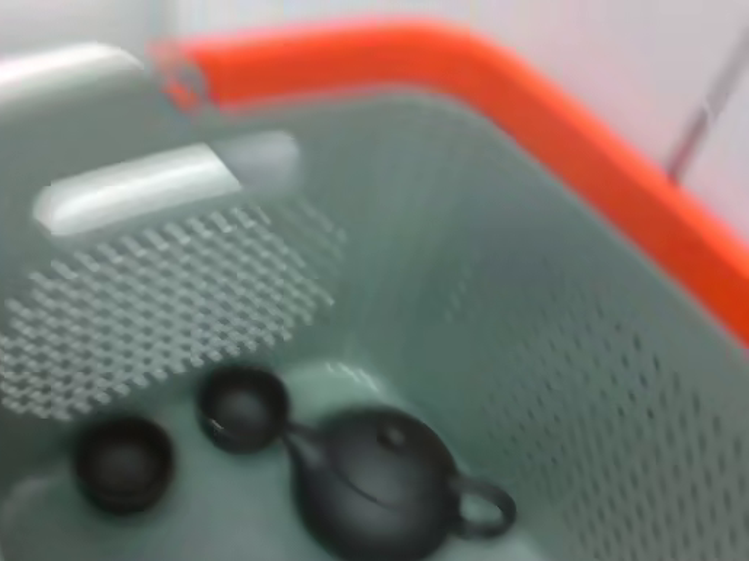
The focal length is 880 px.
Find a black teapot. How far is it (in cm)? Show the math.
Position in the image: (378, 483)
Endpoints: (303, 519), (396, 409)
Size in the image = sqrt((396 - 303)**2 + (519 - 409)**2) = 144 px
Real size ~ 6.7 cm
Distance = focal length * real size / size in the image = 880 * 6.7 / 144 = 40.9 cm
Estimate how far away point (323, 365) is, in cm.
47.9
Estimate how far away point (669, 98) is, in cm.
30.9
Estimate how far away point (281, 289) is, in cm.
41.8
